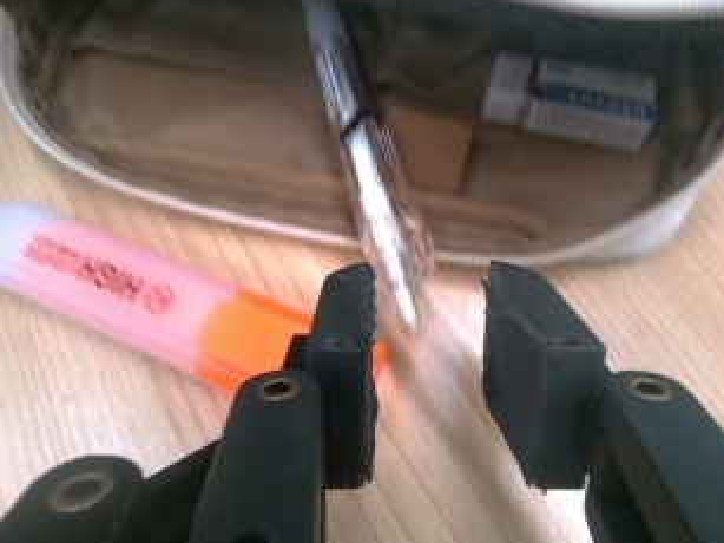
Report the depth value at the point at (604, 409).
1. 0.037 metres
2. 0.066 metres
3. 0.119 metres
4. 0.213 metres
2
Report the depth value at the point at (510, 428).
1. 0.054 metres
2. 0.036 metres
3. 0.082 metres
3
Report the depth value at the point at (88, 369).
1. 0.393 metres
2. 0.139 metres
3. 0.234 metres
2
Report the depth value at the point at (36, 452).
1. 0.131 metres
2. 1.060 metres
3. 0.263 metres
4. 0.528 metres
1
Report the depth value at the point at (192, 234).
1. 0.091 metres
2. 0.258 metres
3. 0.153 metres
3
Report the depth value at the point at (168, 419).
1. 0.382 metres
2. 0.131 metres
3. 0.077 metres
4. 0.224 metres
2
